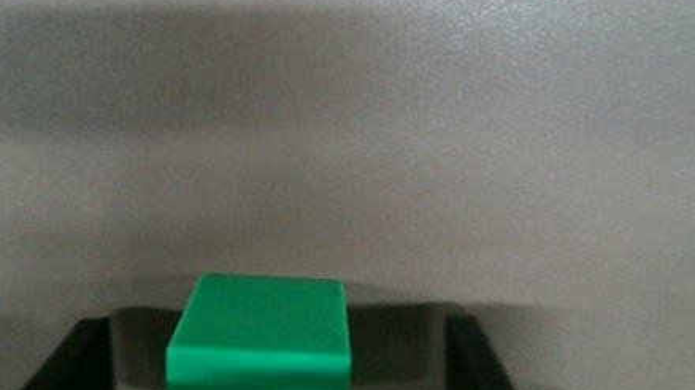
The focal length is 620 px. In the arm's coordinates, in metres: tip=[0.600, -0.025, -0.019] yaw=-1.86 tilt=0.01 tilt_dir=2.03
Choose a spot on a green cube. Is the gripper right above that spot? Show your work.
Green cube: pixel (261, 344)
Spot straight below the gripper: (279, 332)
Error right in the image ≈ 0.000 m
Error up in the image ≈ 0.021 m
Image right, in the arm's axes = (cos(yaw), sin(yaw)) = (cos(-1.86), sin(-1.86)) = (-0.285, -0.958)
Image up, in the arm's axes = (-sin(yaw), cos(yaw)) = (0.958, -0.285)
Move = error right × image right + error up × image up = 0.000 × (-0.285, -0.958) + 0.021 × (0.958, -0.285) = (0.020, -0.006) m
Goal = tip + move = (0.600, -0.025) + (0.020, -0.006) = (0.620, -0.031) m
Distance to move = √(0.020² + (-0.006)²) = 0.021 m
Lined up (within 0.02 m)? 0.021 ≥ 0.02, so no
